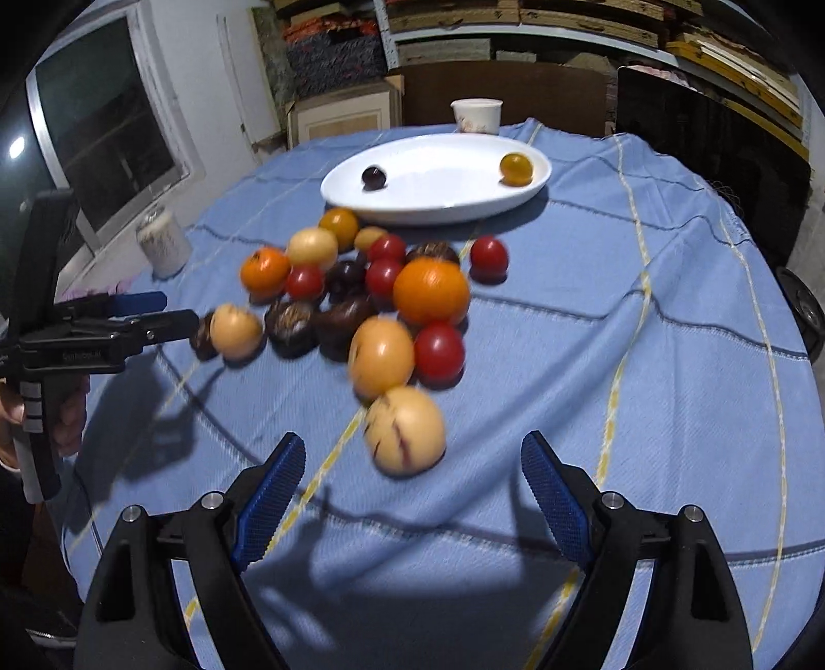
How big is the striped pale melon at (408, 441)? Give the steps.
True span ≈ 4.0 cm
Edges: (388, 390), (421, 472)
Span in pixels = sqrt((421 - 388)^2 + (472 - 390)^2) = 88 px
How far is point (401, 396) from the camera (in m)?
0.141
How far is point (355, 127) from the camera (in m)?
1.143
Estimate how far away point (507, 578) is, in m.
0.109
